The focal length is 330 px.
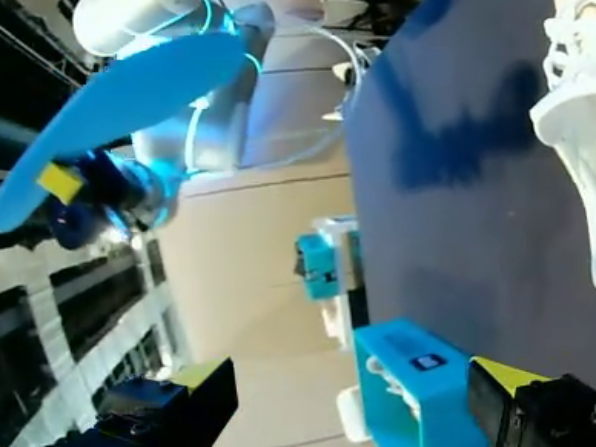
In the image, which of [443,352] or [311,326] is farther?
[311,326]

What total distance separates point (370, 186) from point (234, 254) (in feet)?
5.75

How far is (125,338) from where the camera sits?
5.14m

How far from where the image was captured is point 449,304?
1.745ft

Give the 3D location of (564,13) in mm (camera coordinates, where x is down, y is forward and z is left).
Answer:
(-160, 136, -180)

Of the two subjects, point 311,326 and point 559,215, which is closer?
point 559,215

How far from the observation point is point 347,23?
6.269 feet

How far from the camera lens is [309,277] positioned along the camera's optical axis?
70.17 inches

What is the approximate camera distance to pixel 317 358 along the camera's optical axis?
272.6cm

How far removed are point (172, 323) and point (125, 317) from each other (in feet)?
4.61

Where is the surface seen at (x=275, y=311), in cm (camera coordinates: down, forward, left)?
(71.0, 259.4, 19.4)

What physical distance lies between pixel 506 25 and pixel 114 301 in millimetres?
6498

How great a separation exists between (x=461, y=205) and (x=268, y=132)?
1826mm

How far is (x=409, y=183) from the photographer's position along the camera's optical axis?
0.64 m

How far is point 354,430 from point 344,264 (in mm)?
1341

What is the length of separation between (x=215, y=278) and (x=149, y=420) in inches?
99.13

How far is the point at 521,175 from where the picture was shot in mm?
322

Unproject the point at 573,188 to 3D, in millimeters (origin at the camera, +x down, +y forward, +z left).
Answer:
(-41, 242, -277)

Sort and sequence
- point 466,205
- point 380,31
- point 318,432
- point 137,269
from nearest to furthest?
1. point 466,205
2. point 380,31
3. point 318,432
4. point 137,269

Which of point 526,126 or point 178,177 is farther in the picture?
point 178,177

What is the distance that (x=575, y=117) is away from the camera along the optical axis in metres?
0.15

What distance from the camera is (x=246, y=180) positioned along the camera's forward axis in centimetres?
235.9

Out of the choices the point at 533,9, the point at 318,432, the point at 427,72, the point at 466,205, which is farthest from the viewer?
the point at 318,432
